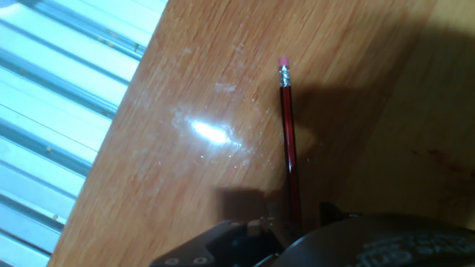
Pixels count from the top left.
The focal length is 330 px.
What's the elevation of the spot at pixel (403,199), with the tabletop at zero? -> 0.000 m
